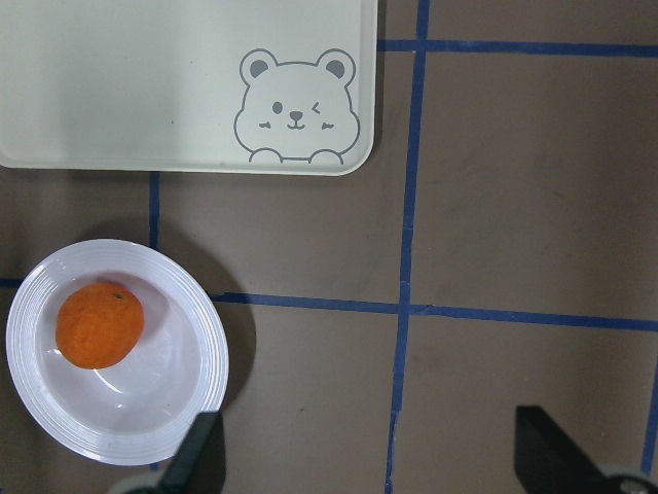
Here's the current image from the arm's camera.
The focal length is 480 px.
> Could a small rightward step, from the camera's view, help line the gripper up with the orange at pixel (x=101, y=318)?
no
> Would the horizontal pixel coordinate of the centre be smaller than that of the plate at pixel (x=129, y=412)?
no
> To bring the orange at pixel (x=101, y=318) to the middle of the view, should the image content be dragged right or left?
right
